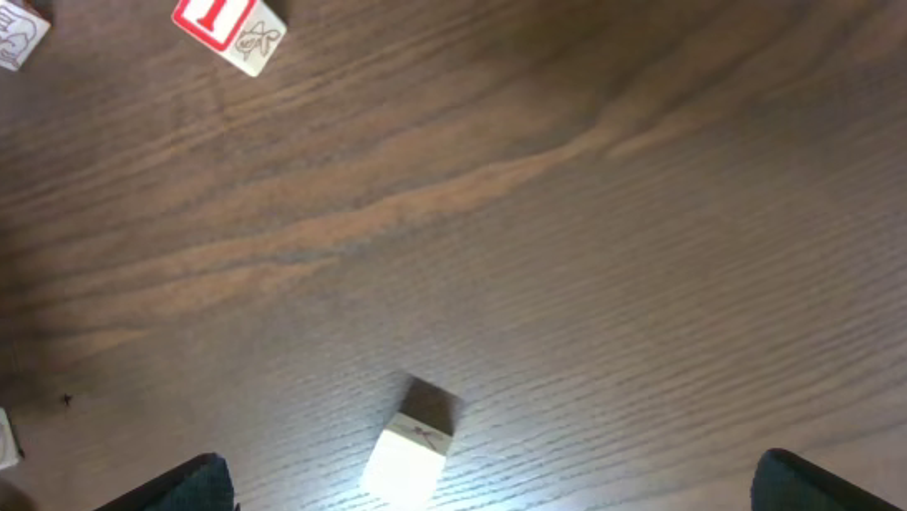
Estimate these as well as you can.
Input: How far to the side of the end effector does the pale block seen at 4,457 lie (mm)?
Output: Left: 250 mm.
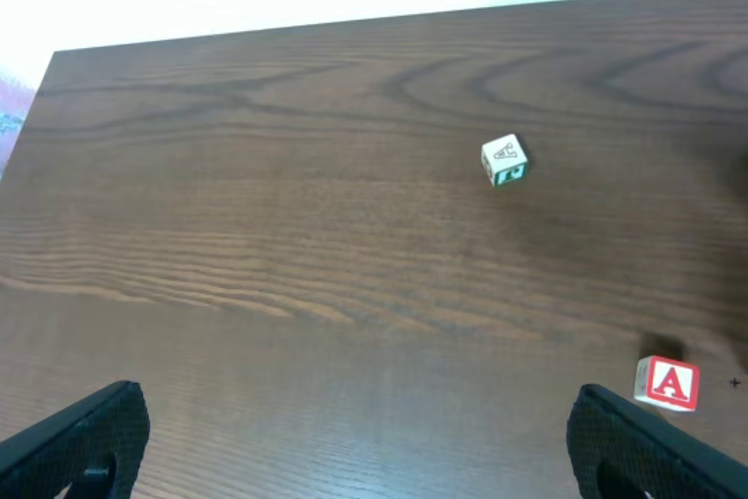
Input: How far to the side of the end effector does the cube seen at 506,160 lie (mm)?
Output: Right: 132 mm.
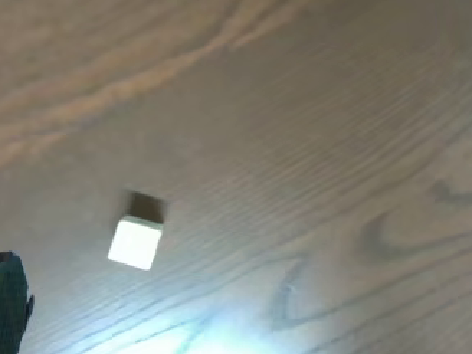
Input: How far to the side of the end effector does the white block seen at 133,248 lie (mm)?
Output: Left: 84 mm.
